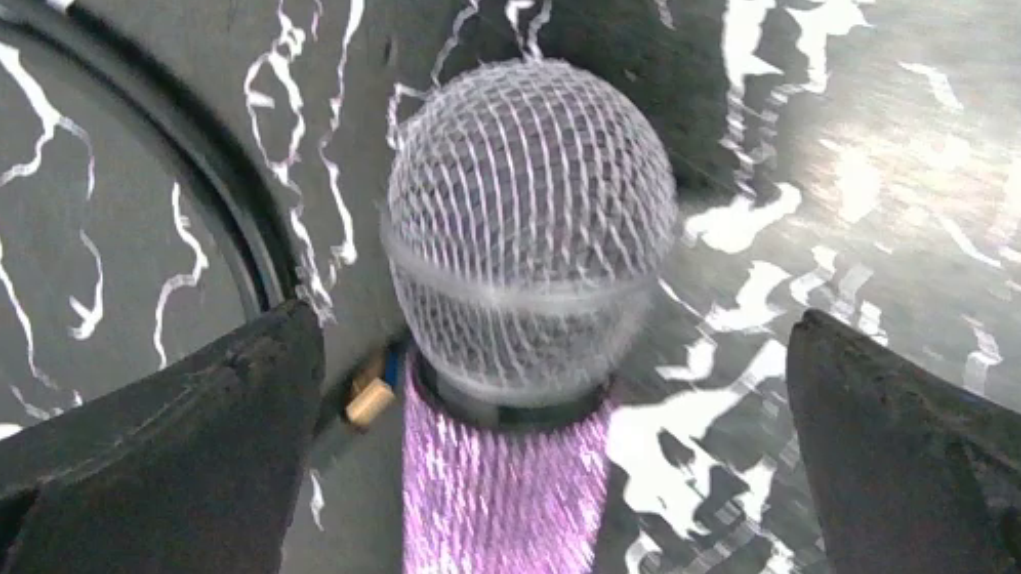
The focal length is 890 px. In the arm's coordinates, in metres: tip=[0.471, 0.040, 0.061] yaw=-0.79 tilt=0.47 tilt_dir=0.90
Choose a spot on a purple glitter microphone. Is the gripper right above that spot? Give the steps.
Purple glitter microphone: at (529, 216)
Where the gripper would land: (552, 319)
Offset right in the image ≈ -0.003 m
Offset up in the image ≈ 0.023 m
Image right, in the arm's axes = (cos(yaw), sin(yaw)) = (cos(-0.79), sin(-0.79)) = (0.704, -0.710)
Image up, in the arm's axes = (-sin(yaw), cos(yaw)) = (0.710, 0.704)
Move = offset right × image right + offset up × image up = -0.003 × (0.704, -0.710) + 0.023 × (0.710, 0.704) = (0.014, 0.018) m
New position = tip + move = (0.471, 0.040) + (0.014, 0.018) = (0.485, 0.058) m
Length of the move = √(0.014² + 0.018²) = 0.023 m
Lined up (within 0.02 m)? 0.023 ≥ 0.02, so no
